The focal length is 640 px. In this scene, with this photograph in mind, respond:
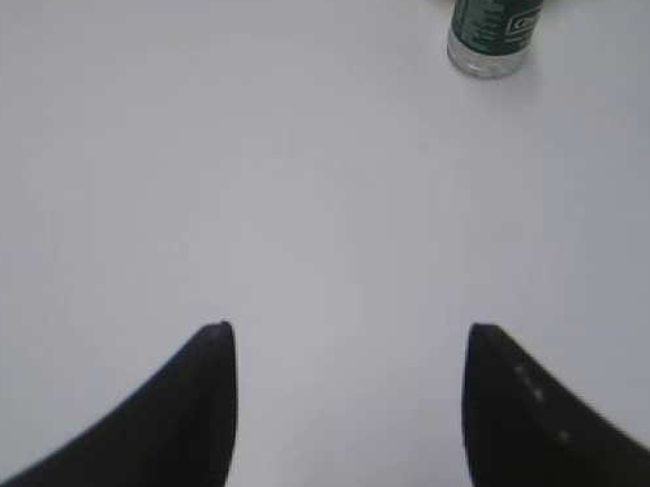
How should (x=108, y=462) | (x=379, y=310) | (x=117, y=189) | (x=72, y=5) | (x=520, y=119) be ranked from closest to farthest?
(x=108, y=462) → (x=379, y=310) → (x=117, y=189) → (x=520, y=119) → (x=72, y=5)

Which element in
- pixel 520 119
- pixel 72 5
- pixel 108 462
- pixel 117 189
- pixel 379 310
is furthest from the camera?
pixel 72 5

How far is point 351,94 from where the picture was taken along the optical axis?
0.456 meters

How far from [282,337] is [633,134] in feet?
0.924

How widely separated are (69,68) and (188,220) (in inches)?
6.43

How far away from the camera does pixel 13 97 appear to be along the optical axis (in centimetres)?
45.0

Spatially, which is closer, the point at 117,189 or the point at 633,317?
the point at 633,317

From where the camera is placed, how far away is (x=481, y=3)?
1.353ft

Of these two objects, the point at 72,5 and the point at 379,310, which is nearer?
the point at 379,310

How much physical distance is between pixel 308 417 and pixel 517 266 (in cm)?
15.4

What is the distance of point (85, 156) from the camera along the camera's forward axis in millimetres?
425

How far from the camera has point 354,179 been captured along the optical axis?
1.377 feet

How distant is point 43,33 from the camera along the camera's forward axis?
18.95 inches

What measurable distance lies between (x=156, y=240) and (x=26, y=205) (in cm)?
8.7

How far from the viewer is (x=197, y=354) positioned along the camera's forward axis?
10.4 cm

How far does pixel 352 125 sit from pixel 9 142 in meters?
0.230

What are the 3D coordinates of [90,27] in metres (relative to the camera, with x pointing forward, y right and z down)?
(0.485, -0.179, -0.165)

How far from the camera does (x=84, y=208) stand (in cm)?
40.5

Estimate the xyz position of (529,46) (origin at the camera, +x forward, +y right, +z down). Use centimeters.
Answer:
(48.3, 15.7, -15.2)

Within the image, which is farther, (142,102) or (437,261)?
(142,102)

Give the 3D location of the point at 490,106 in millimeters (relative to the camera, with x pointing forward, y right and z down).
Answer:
(453, 119, -98)

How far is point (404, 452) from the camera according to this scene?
0.335m

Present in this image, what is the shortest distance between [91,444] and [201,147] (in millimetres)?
365
